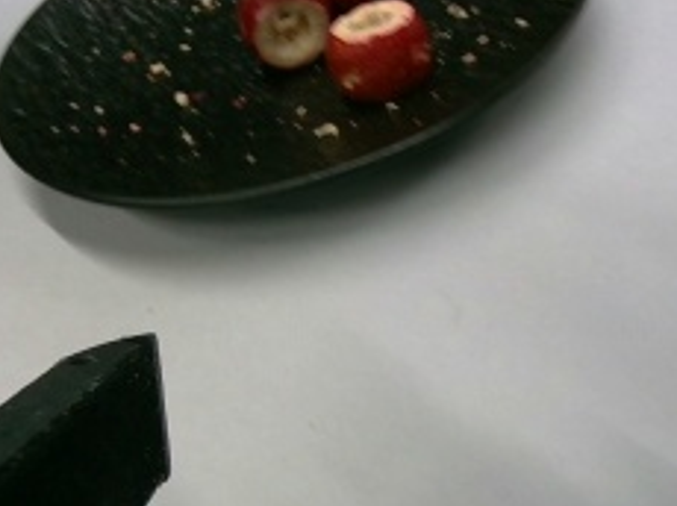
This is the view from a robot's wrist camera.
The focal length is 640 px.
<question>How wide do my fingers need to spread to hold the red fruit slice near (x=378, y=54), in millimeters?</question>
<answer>28 mm</answer>
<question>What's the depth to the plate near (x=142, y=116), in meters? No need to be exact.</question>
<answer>0.21 m</answer>
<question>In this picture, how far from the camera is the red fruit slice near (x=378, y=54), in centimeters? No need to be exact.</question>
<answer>18 cm</answer>
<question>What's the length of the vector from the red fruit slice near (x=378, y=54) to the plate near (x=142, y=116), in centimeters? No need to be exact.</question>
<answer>9 cm</answer>
